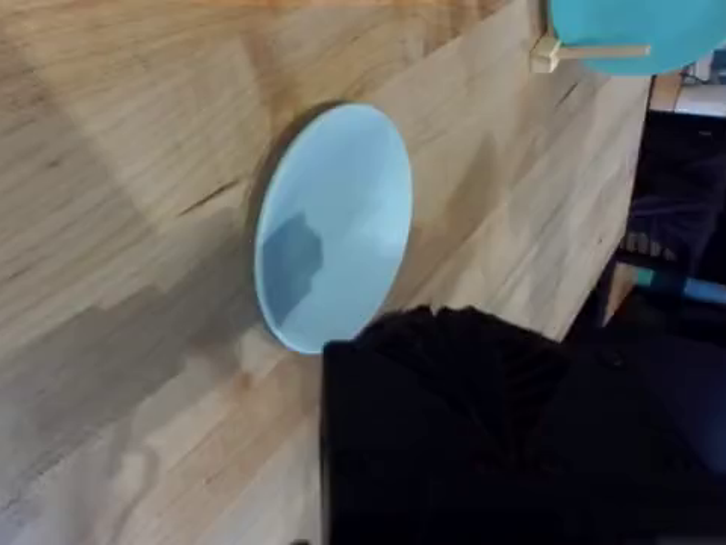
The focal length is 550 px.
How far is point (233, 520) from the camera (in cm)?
25.4
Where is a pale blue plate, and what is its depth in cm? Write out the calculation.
Location: (336, 209)
Endpoints: (293, 348), (373, 108)
Apparent size = √((373 - 293)² + (348 - 108)²) = 253 px
Real size ≈ 11.1 cm
Depth = focal length × real size / apparent size = 550 × 11.1 / 253 = 24.1 cm
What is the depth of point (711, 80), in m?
1.852
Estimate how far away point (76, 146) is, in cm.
15.3
